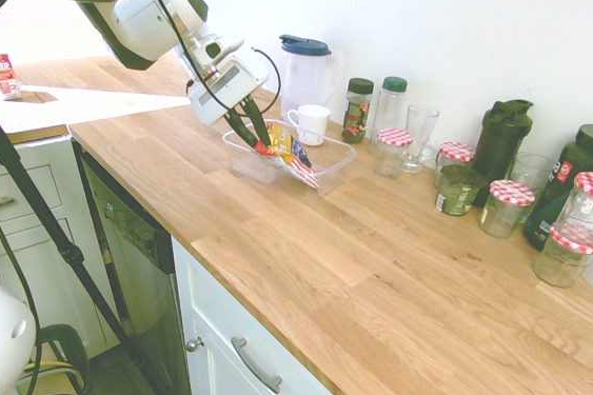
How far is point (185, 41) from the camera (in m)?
0.74
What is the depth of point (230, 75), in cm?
77.0
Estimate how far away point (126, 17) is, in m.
0.64
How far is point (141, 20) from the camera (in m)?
0.65
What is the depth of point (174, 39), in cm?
68.7
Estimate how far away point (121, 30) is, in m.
0.62
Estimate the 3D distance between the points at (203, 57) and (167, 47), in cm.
7.0
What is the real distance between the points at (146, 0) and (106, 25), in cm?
9.6
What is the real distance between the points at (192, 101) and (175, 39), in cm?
17.3
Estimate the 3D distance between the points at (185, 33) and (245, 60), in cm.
10.7
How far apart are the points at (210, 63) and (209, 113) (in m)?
0.12
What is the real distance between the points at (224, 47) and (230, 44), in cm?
1.2
